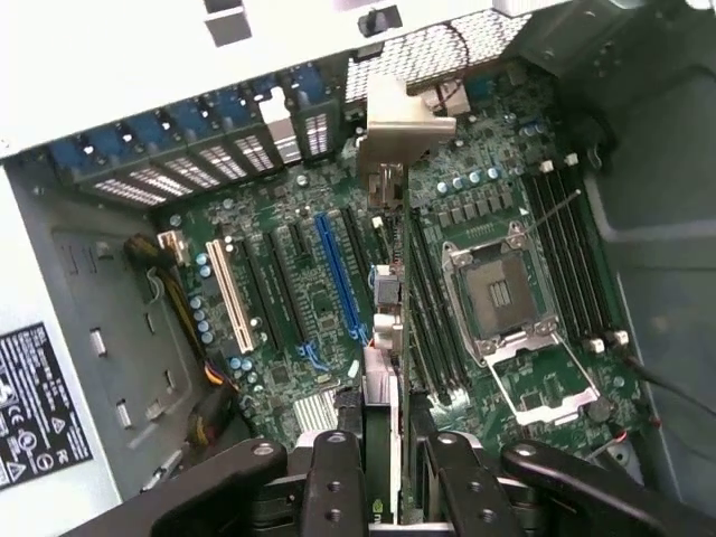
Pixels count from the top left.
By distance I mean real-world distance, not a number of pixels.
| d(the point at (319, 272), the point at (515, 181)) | 6.7 in |
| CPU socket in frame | Y |
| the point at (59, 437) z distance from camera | 7.6 in |
